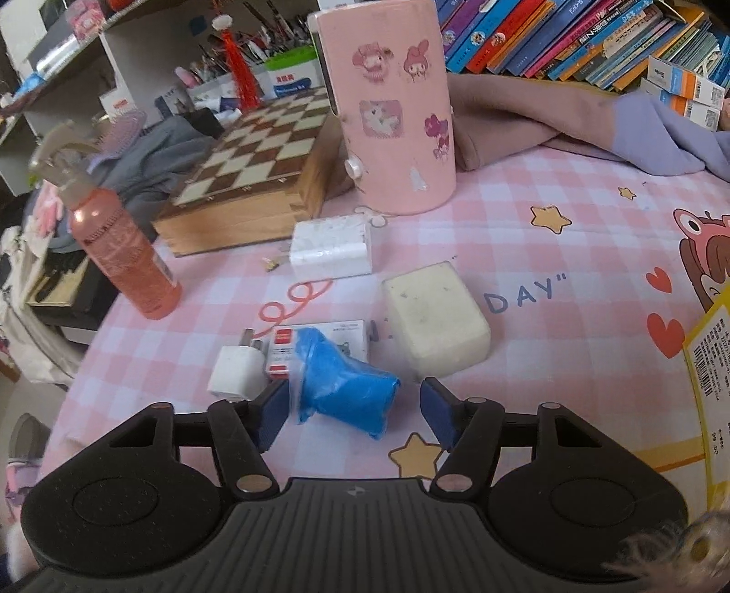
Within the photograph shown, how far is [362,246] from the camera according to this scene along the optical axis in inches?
8.27

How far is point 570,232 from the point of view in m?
0.216

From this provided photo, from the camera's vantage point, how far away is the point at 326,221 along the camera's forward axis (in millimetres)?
230

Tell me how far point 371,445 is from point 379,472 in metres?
0.015

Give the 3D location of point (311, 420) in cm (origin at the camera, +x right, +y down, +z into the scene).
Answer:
(-2.2, 6.2, 17.3)

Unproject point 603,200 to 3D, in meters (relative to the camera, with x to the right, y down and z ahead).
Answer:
(0.219, -0.090, 0.230)

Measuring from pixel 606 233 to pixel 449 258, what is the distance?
0.444ft

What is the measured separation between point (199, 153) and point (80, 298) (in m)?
0.218

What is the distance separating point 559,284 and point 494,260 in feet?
0.156

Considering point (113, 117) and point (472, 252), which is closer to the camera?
point (472, 252)

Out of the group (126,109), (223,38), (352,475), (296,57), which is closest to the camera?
(352,475)

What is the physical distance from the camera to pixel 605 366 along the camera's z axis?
0.151 metres

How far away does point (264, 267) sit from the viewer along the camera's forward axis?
25.6 centimetres

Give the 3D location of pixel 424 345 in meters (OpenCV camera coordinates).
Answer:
(0.034, 0.020, 0.158)

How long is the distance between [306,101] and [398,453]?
15.52 inches

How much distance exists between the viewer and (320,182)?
27.3 centimetres

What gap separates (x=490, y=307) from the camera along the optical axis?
19.3 centimetres

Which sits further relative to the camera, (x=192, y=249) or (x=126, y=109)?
(x=126, y=109)

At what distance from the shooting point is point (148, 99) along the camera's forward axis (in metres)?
0.470

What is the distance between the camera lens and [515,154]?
29.0 centimetres

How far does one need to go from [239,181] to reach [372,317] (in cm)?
15.9

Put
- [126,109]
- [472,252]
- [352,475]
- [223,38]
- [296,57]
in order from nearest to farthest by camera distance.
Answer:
[352,475], [472,252], [223,38], [296,57], [126,109]

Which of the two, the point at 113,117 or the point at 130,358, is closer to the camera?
the point at 130,358
